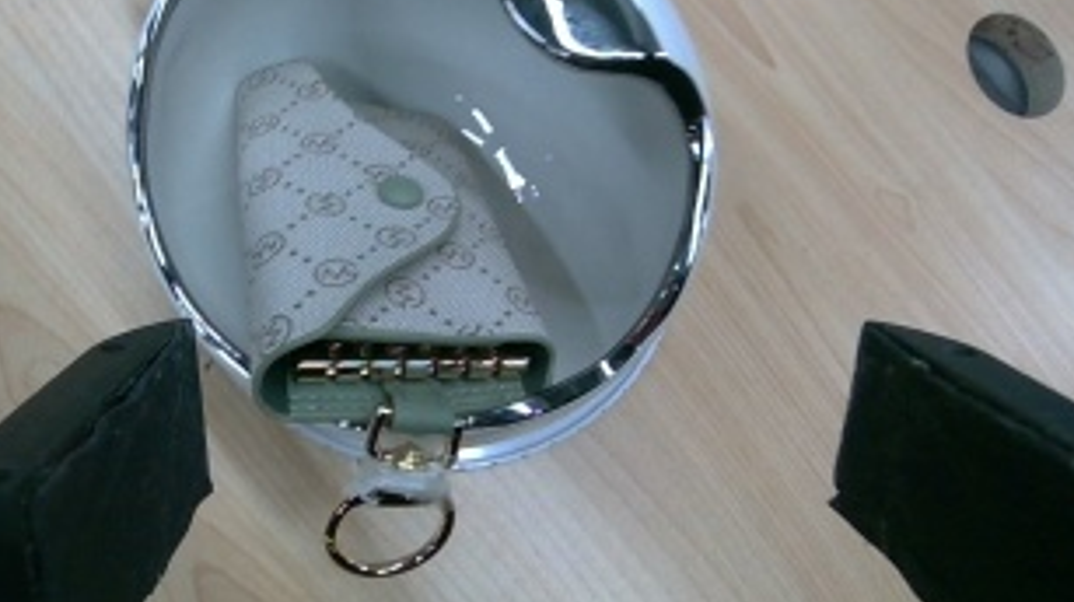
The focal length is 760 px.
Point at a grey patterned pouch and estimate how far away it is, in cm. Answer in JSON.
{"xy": [397, 316], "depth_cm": 15.0}
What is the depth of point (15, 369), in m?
0.220
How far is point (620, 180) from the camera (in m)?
0.184
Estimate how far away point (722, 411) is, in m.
0.262
